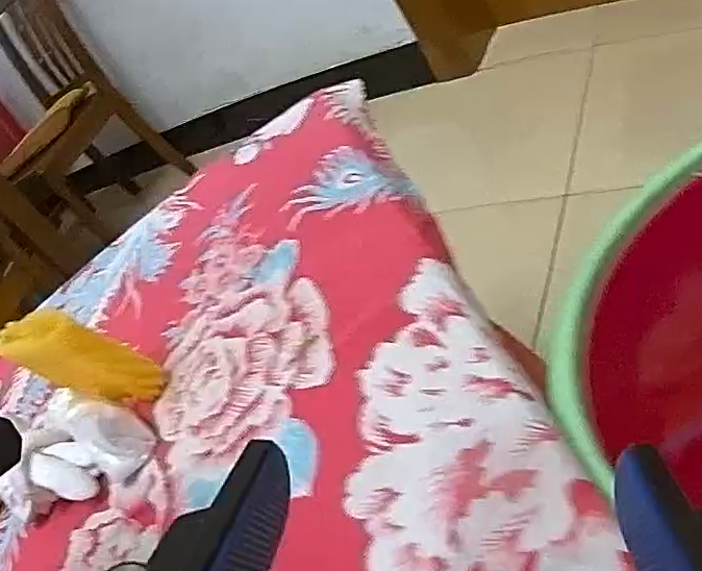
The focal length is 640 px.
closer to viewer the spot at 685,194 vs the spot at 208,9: spot at 685,194
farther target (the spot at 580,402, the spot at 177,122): spot at 177,122
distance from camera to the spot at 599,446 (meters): 0.21
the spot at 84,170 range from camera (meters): 2.30
